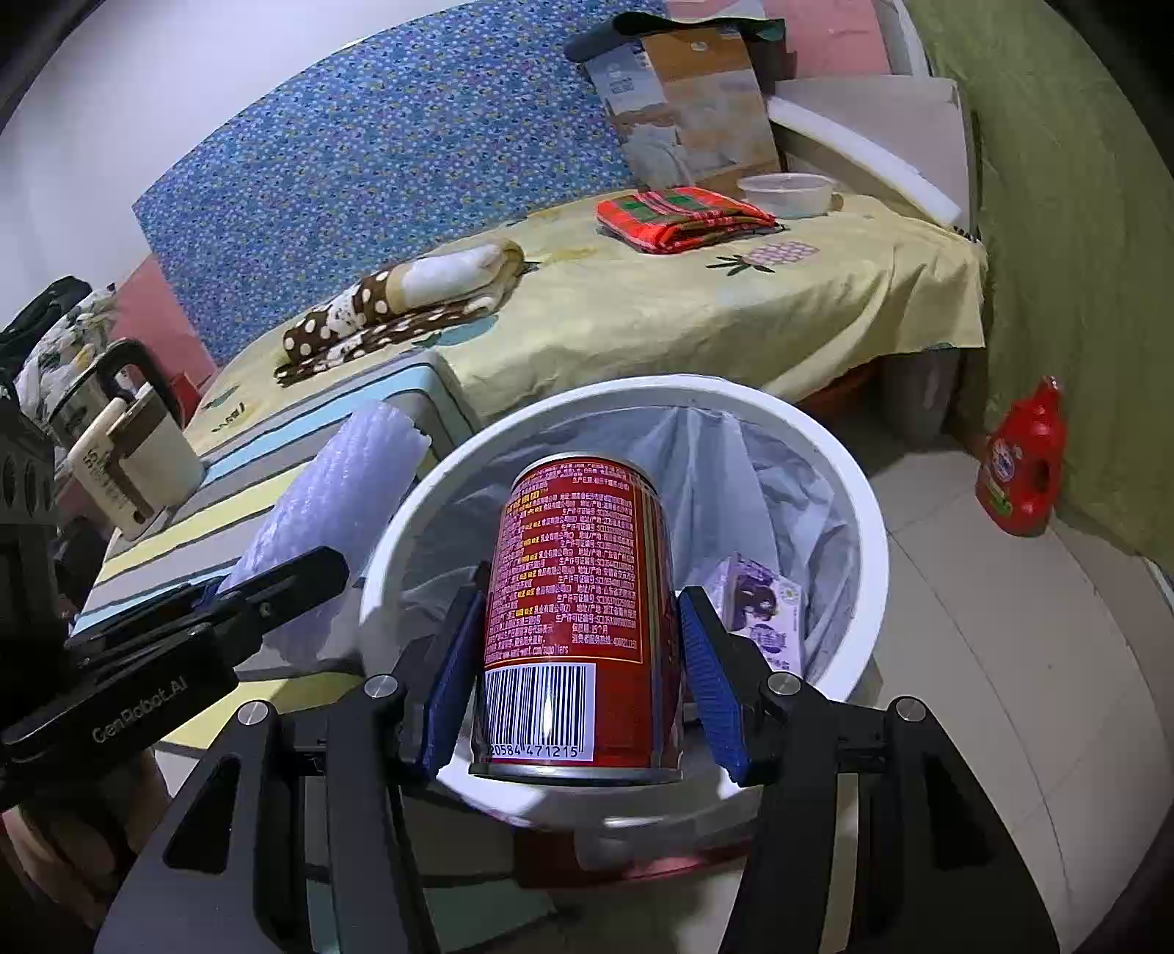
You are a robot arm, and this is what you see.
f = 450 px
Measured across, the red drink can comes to 46 millimeters.
